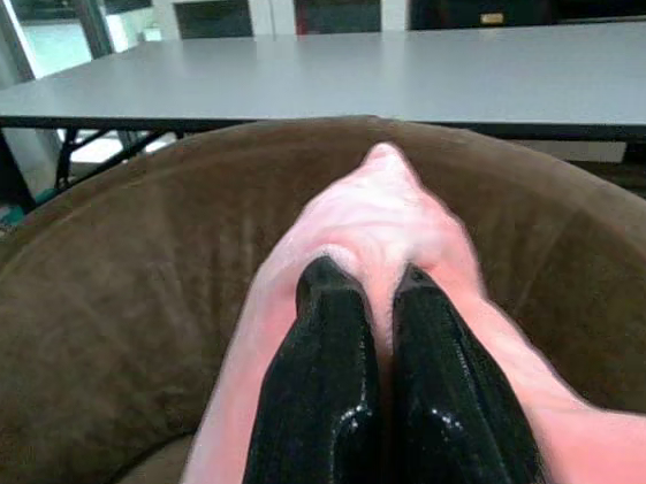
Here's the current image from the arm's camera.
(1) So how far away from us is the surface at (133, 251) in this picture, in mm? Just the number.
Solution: 543
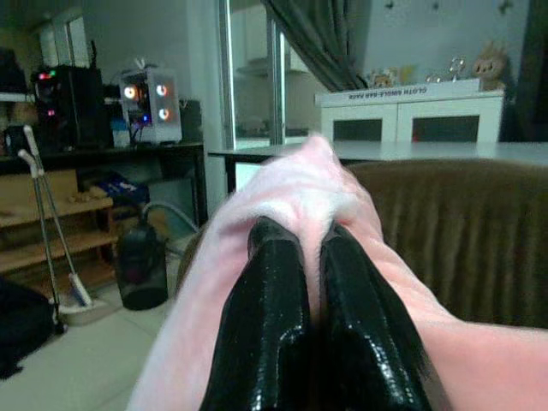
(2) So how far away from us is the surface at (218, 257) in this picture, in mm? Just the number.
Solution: 115
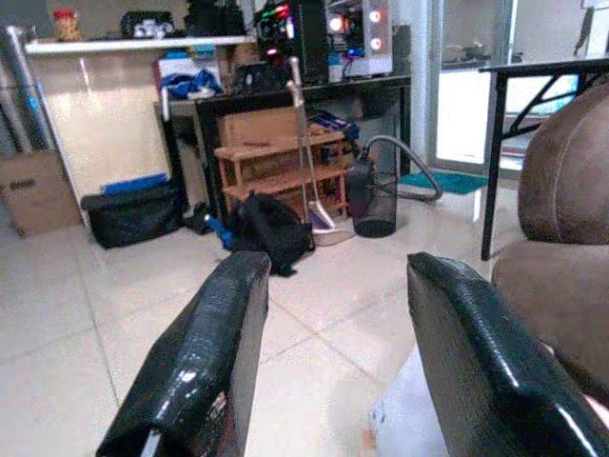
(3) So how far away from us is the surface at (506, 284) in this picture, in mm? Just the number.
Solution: 684
